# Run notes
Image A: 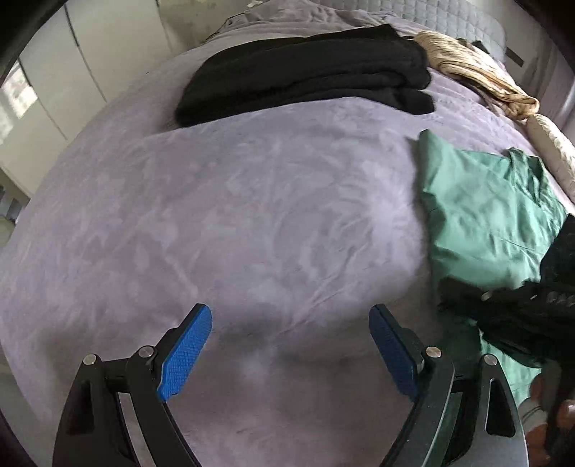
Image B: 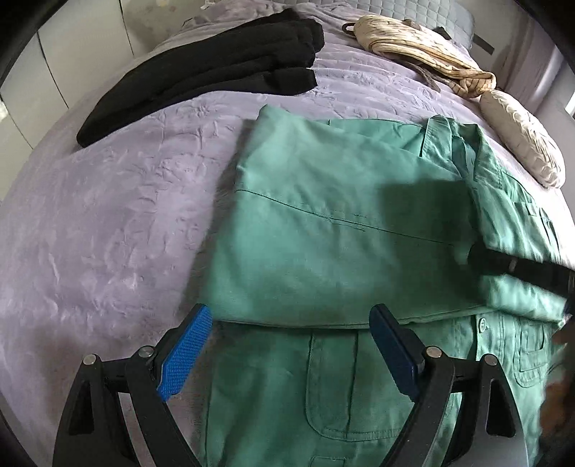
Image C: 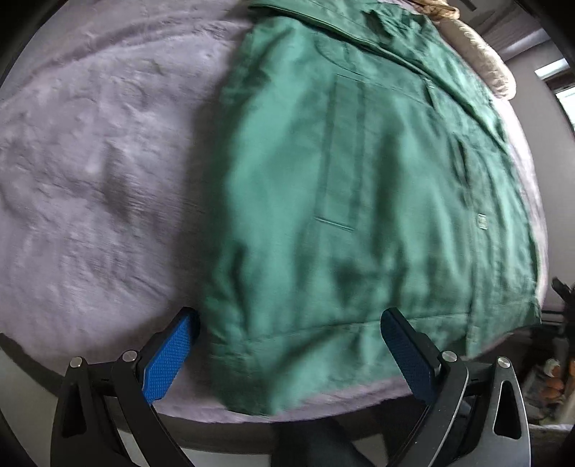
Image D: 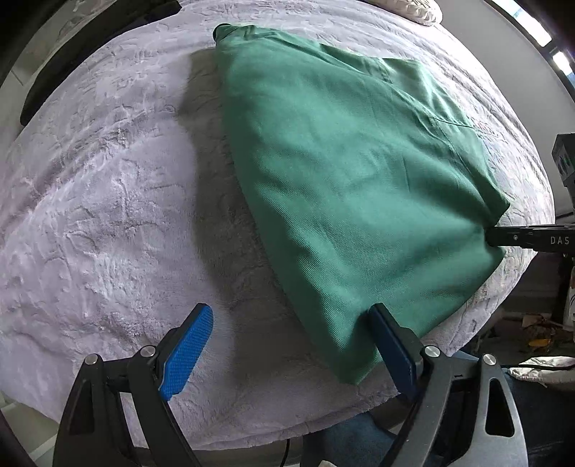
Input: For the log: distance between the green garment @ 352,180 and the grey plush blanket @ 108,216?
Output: Roughly 189 mm.
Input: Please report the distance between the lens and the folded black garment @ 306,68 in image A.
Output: Its depth is about 237 mm.
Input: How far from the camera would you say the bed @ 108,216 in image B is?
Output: The depth is 172 mm.
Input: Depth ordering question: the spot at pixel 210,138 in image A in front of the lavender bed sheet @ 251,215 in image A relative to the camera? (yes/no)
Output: No.
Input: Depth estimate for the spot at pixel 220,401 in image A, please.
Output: The depth is 124 mm.
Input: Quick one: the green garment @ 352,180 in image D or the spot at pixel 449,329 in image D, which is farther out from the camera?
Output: That would be the spot at pixel 449,329 in image D.
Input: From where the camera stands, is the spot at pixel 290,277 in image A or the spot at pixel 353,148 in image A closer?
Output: The spot at pixel 290,277 in image A is the nearer one.
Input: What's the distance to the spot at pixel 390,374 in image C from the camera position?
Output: The camera is 140 mm from the spot at pixel 390,374 in image C.
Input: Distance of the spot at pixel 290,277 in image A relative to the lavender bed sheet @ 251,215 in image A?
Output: Just about 63 mm.
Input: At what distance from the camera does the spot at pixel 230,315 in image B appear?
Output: 140 mm or so.
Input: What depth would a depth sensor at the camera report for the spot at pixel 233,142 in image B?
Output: Its depth is about 211 mm.
